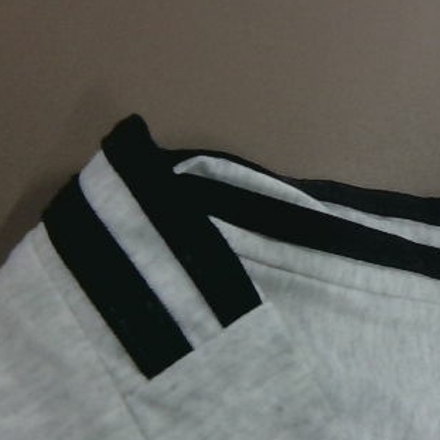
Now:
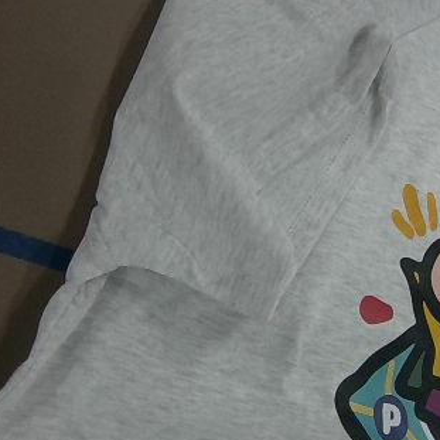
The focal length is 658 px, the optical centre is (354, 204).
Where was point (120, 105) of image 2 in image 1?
out of view
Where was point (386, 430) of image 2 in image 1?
out of view
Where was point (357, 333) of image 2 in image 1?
out of view
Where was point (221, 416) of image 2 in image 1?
out of view
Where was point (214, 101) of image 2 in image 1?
out of view
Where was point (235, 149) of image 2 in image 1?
out of view
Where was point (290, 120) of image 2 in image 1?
out of view
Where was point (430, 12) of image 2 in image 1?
out of view
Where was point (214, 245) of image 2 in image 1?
out of view
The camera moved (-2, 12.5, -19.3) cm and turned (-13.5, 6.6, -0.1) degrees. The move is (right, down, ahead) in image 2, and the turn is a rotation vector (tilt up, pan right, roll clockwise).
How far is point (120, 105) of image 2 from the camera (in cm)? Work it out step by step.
Same point in image 1: out of view, so can't triangulate
Depth ≈ 29.8 cm
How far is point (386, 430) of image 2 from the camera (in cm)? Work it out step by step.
Same point in image 1: out of view, so can't triangulate
Depth ≈ 36.4 cm
